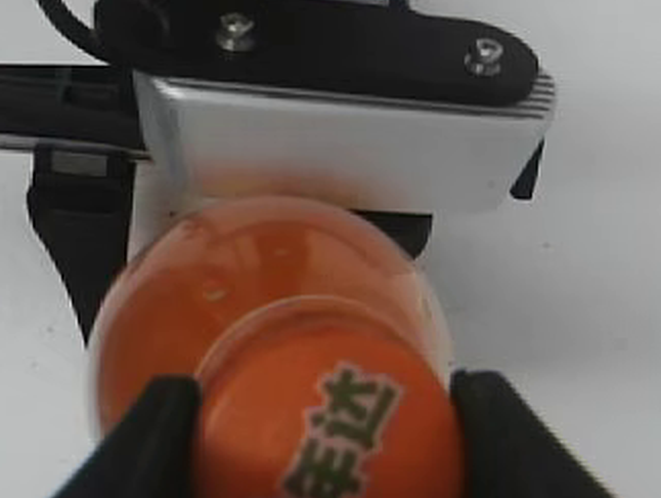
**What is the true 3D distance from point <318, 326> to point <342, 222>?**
4.8 cm.

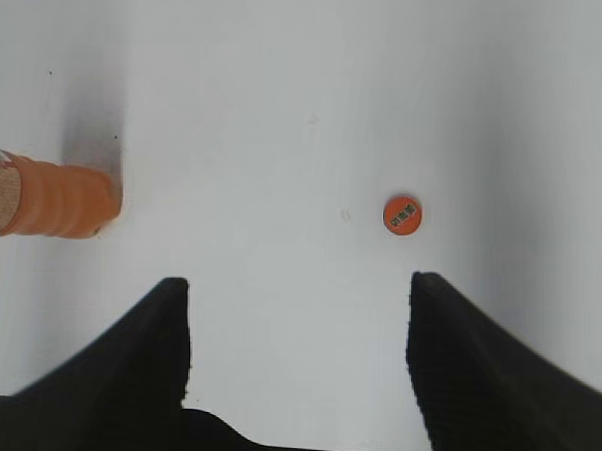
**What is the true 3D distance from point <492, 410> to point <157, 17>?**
45.7 cm.

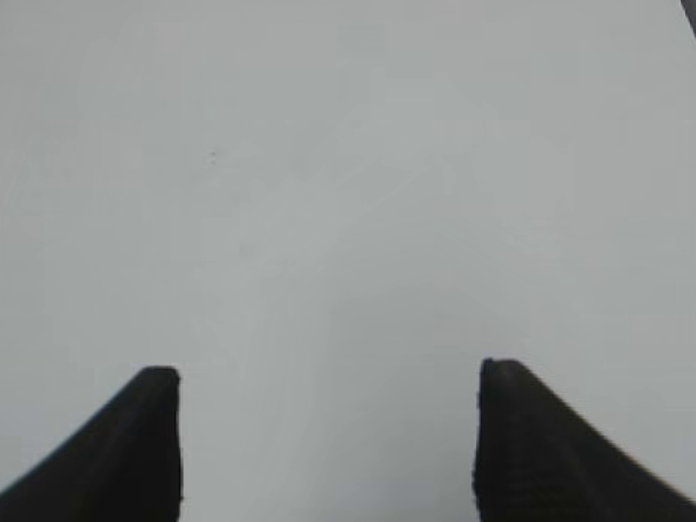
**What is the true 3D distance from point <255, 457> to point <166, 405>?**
24.8 cm.

